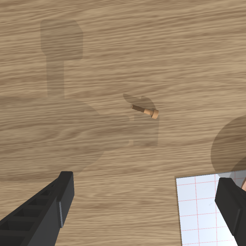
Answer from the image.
Input: Length of the straight line joining the surface at 118,245 and the bolt seen at 147,111?
A. 18.7 centimeters B. 10.6 centimeters
Output: A.
Input: Please tell me the depth of the surface at 22,154 as seen from the camera.
A. 25.6 centimeters B. 37.7 centimeters
Output: A.
Input: Which one is farther, camera-wise: the surface at 118,245 or the bolt seen at 147,111?
A. the bolt seen at 147,111 B. the surface at 118,245
Output: B.
Input: Out of the surface at 16,18 and the surface at 242,145, which one is the farther away?
A. the surface at 16,18 B. the surface at 242,145
Output: B.
Input: how far between the surface at 209,231 and the surface at 124,48
A. 5.5 centimeters B. 2.6 centimeters C. 11.5 centimeters D. 24.1 centimeters
Output: D.
Input: Quick one: depth of the surface at 209,231?
A. 27.9 centimeters B. 75.0 centimeters C. 45.8 centimeters
Output: A.
